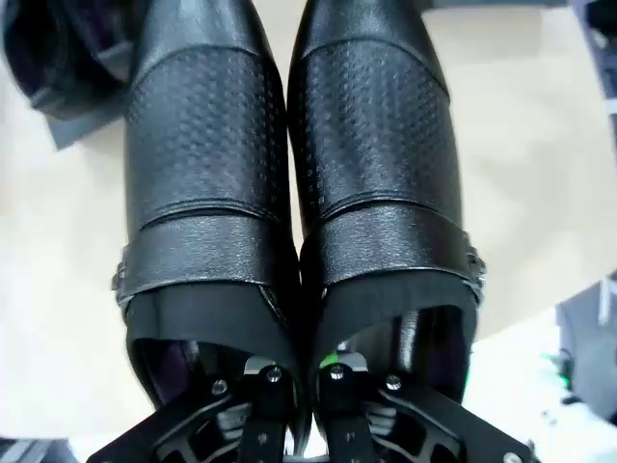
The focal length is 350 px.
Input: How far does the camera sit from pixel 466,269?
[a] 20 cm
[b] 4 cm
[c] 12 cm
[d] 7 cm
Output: c
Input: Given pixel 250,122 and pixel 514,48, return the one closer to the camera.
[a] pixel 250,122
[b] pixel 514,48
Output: a
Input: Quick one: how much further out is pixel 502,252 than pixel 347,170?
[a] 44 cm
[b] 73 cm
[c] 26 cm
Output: c
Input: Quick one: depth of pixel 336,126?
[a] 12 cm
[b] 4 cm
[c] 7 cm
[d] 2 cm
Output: a
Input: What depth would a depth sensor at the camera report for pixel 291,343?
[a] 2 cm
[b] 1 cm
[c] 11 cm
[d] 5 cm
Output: c
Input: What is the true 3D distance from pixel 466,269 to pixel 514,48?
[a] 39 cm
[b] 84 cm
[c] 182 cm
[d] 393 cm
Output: a
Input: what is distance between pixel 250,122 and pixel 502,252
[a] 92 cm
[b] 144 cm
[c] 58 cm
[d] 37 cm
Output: d
